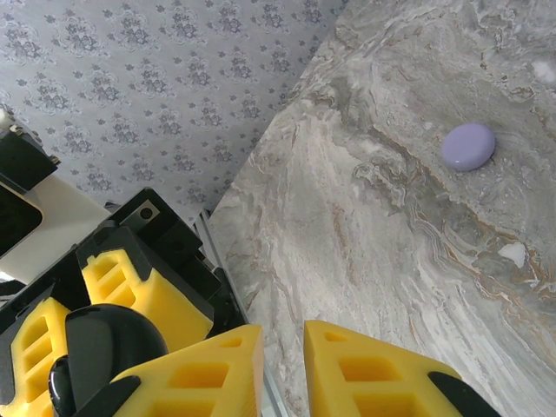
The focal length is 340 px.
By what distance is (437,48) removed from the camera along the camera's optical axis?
43.2cm

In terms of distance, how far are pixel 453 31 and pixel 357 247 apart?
29.6 centimetres

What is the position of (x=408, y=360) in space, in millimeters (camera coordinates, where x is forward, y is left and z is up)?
(67, -26, -30)

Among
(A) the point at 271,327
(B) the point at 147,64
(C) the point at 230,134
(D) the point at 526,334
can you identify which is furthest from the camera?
(C) the point at 230,134

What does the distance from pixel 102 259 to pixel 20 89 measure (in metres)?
0.61

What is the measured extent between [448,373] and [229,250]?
59.2 cm

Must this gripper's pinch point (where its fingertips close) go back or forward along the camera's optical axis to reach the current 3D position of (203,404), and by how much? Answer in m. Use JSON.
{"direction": "back", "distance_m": 0.035}

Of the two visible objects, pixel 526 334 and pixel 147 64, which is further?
pixel 147 64

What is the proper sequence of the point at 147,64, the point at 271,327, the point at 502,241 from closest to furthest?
the point at 502,241 → the point at 271,327 → the point at 147,64

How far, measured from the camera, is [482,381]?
265mm

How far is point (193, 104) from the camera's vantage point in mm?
688

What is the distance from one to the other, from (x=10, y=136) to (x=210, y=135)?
1.996ft

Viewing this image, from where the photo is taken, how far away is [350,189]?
1.500 ft

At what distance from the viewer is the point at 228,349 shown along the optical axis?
0.07m

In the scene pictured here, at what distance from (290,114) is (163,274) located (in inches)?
22.36

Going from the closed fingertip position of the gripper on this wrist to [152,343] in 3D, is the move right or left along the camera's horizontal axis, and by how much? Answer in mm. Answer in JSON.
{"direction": "left", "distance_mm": 33}

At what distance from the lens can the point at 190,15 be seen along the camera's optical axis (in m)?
0.61

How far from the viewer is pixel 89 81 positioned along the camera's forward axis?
1.969 feet

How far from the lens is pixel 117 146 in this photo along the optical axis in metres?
0.67

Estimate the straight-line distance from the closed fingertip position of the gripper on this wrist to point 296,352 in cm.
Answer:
36.0

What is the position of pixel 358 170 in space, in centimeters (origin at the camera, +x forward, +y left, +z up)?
(45.9, -10.7, 5.2)

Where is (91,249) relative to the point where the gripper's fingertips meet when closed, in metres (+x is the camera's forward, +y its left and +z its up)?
(0.055, 0.084, 0.017)

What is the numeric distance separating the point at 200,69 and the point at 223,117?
0.352 feet

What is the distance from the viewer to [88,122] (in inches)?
24.78

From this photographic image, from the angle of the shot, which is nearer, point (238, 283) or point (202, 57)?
point (238, 283)

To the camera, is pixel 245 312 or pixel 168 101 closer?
pixel 245 312

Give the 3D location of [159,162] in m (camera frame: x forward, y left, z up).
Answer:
(0.717, 0.253, 0.097)
